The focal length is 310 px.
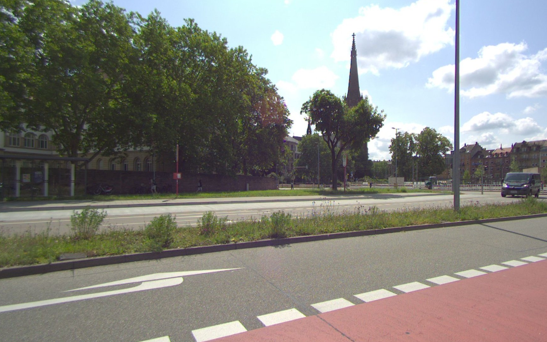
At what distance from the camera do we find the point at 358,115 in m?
32.5

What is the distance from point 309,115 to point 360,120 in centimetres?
544

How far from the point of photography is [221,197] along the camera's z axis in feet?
70.2

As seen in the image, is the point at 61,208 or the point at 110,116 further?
the point at 110,116

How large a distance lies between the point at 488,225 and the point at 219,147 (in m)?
32.4

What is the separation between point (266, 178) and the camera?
5550cm

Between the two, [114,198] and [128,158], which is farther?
[128,158]

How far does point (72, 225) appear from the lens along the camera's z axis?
644cm

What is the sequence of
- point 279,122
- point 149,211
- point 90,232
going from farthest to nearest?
point 279,122
point 149,211
point 90,232

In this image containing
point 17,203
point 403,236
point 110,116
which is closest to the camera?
point 403,236

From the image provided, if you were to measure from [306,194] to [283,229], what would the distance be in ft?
57.5

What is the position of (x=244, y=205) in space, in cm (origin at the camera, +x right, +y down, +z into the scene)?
(-170, 191, 1826)

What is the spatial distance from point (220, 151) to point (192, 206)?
21.7 m

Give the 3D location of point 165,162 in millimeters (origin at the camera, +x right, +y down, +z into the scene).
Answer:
(-17406, -1272, 51071)

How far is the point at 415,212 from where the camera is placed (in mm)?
10790

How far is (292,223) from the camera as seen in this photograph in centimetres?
814

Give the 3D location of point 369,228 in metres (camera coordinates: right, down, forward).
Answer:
(2.56, 1.48, 8.19)

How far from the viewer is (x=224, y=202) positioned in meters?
19.8

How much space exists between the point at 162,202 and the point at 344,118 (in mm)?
21356

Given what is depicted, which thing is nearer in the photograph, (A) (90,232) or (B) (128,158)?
(A) (90,232)

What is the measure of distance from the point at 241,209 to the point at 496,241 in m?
10.8

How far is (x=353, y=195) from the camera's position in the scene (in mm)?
25433

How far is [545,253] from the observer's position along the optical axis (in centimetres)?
607
